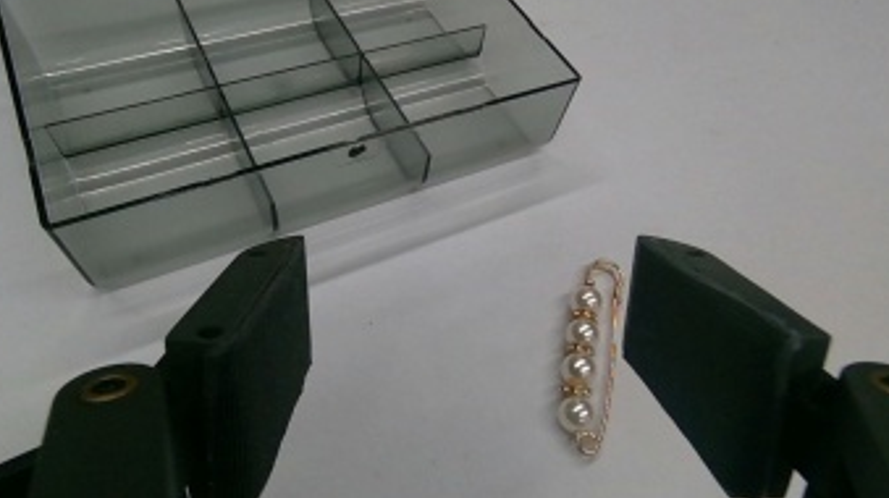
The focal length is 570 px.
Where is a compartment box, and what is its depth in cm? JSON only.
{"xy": [253, 93], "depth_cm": 22.7}
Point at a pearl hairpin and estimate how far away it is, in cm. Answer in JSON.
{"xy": [578, 415], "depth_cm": 18.2}
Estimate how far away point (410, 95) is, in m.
0.25
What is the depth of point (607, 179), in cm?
24.6
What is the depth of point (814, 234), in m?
0.24
